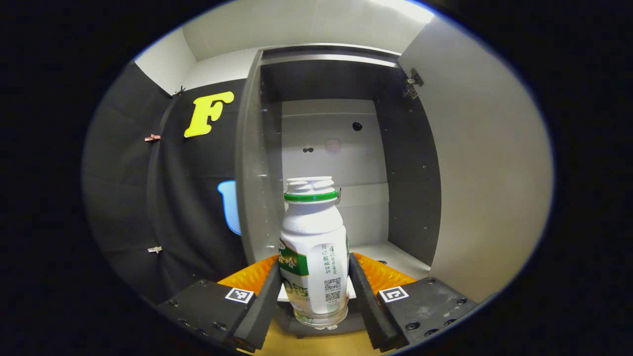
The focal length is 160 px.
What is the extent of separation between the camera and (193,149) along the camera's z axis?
62.3 cm

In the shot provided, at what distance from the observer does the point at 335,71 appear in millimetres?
322

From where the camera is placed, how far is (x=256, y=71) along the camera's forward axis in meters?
0.234

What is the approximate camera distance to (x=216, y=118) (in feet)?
2.158

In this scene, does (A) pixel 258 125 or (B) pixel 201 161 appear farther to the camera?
(B) pixel 201 161

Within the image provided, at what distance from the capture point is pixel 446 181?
0.223 meters

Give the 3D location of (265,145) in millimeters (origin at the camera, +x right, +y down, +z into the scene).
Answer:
(-110, -88, 331)

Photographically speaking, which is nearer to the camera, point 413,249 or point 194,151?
point 413,249

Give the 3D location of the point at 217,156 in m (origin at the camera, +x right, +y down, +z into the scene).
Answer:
(-0.465, -0.127, 0.642)

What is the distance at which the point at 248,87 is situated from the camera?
0.733 feet

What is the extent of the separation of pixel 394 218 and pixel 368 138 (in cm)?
32.7

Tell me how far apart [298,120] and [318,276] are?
0.539 metres

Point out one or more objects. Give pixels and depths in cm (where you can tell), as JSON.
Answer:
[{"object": "open cabinet door", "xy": [484, 163]}, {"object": "bottle", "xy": [313, 247], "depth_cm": 9.6}, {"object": "hinge", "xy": [411, 84], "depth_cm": 25.7}]

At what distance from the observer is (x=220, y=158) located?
644 millimetres

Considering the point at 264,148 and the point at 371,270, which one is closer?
the point at 371,270

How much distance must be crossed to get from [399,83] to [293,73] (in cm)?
28.8

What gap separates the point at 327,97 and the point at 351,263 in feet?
1.932

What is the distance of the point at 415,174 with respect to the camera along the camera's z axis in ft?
1.112
